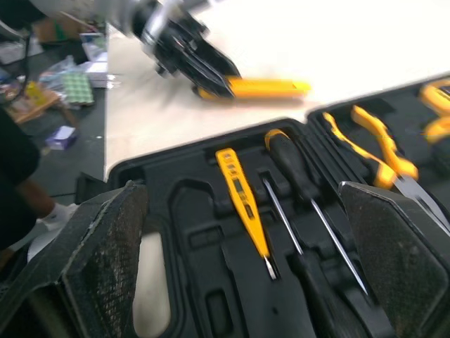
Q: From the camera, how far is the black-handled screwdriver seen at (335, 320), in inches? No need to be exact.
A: 6 in
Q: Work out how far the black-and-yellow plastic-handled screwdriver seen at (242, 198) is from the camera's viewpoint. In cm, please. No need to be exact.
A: 22 cm
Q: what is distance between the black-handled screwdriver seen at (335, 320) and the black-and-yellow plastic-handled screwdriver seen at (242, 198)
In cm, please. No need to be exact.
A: 10 cm
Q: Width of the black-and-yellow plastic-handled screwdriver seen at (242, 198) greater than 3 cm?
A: nope
